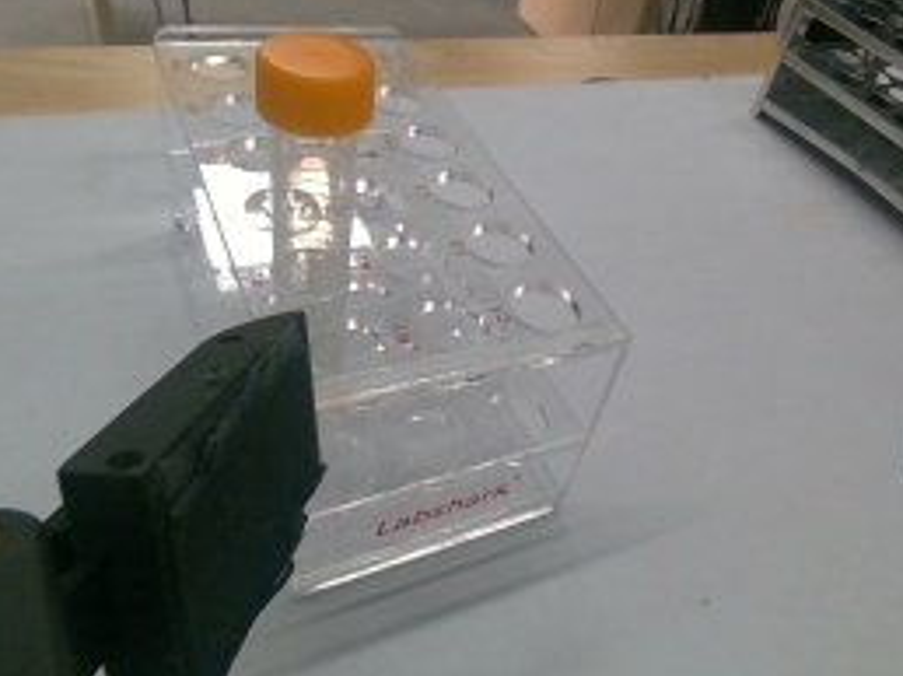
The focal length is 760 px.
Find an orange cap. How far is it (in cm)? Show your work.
Position in the image: (313, 68)
Edge pixels: (257, 84), (372, 84)
Span in pixels = 372 − 257 = 115 px
Real span ≈ 2.0 cm
Distance = focal length × real span / span in pixels = 760 × 2.0 / 115 = 13.2 cm
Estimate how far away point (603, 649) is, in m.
0.19
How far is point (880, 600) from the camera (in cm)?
22.4
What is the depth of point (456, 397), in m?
0.17
